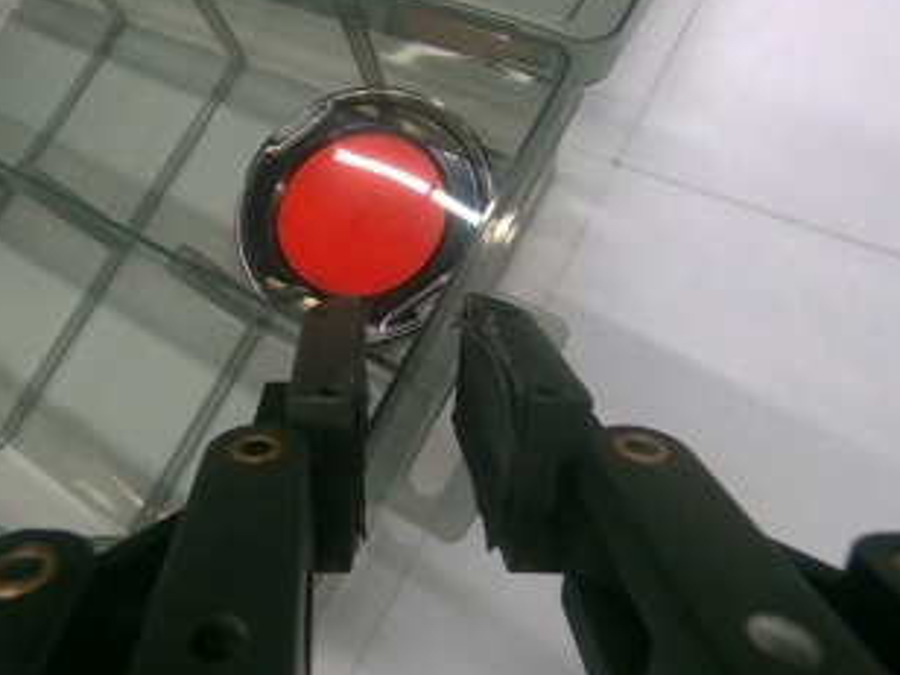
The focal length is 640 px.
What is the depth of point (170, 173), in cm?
17.6
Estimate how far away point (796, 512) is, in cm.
12.0
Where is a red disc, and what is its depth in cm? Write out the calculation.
Pixel: (360, 214)
Edge pixels: (284, 255), (438, 177)
Size in pixels = √((438 − 284)² + (255 − 177)²) = 173 px
Real size ≈ 3.9 cm
Depth = focal length × real size / size in pixels = 640 × 3.9 / 173 = 14.4 cm
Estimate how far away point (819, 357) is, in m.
0.125
